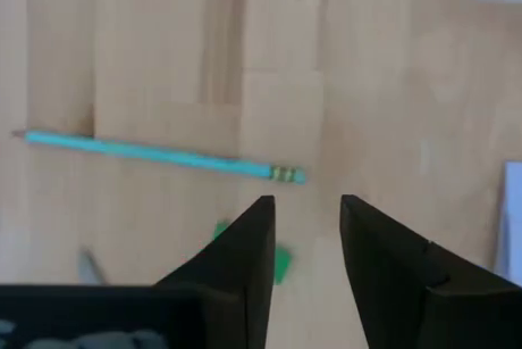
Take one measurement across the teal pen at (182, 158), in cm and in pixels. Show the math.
Actual span ≈ 19.1 cm
Opposite edges: (16, 134), (305, 177)
Apparent span = sqrt((305 - 16)^2 + (177 - 134)^2) = 292 px
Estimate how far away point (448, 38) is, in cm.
20.8
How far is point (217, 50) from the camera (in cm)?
22.2
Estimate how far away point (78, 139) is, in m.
0.231
